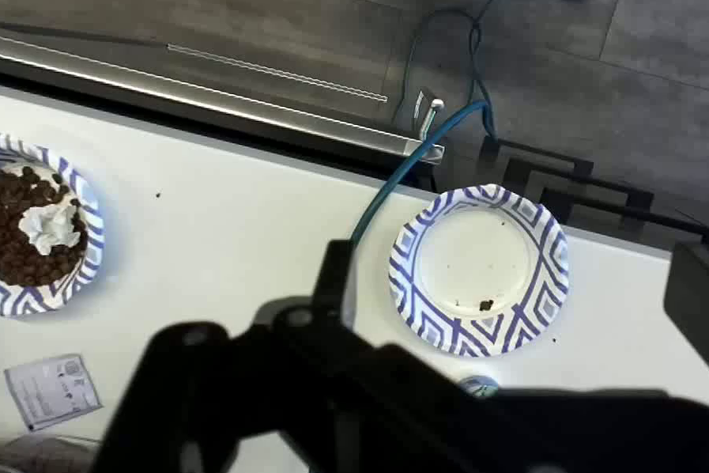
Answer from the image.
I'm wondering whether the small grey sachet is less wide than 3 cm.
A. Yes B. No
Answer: B
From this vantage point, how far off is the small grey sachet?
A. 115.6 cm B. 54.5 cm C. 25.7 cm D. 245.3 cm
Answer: B
